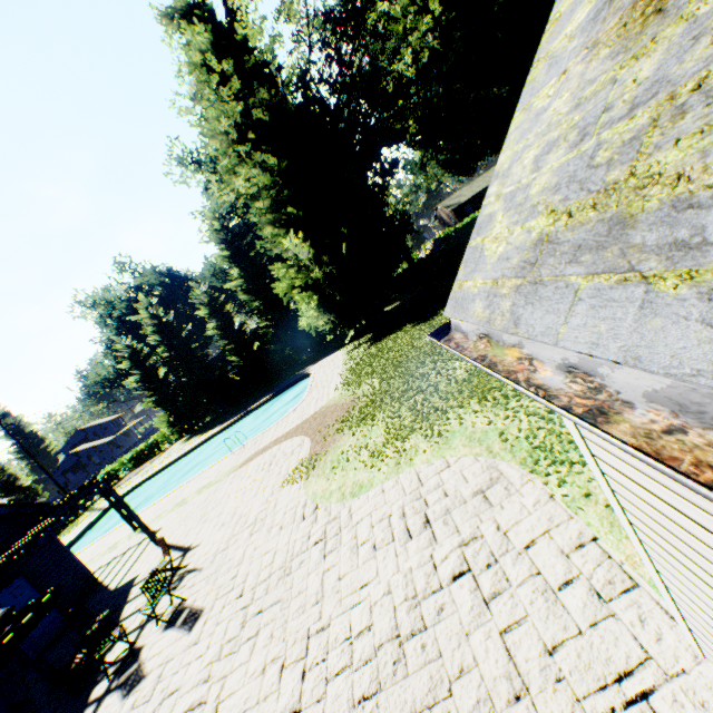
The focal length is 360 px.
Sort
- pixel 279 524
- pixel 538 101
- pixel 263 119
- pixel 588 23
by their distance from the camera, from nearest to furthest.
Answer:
pixel 588 23 < pixel 538 101 < pixel 279 524 < pixel 263 119

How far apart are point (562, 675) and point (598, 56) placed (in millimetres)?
4847

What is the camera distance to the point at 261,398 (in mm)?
30953

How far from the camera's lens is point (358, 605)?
5473 mm

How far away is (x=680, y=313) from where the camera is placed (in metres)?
0.97

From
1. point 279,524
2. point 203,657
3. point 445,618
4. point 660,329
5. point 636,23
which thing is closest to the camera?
point 660,329

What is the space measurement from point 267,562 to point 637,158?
9067 mm

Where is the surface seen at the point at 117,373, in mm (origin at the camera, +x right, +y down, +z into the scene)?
(-34249, 2475, 51094)

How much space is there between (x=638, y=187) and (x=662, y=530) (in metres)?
2.15

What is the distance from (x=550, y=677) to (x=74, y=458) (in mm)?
88911

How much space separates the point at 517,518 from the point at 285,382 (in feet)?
87.6

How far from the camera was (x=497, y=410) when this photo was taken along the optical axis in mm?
7906

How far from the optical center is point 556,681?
132 inches

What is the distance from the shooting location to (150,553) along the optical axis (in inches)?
512

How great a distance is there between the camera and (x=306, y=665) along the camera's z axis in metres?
5.07

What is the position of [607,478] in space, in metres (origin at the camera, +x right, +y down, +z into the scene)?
(1.80, 0.87, 2.55)

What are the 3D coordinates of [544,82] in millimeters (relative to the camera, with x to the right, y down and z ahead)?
(1256, -1830, 2385)

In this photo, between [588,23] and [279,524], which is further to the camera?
[279,524]

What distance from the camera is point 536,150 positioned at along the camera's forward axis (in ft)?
7.18

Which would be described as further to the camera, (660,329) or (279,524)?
(279,524)

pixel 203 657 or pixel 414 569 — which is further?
pixel 203 657

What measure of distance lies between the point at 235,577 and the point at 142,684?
2258mm

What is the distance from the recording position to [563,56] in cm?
222
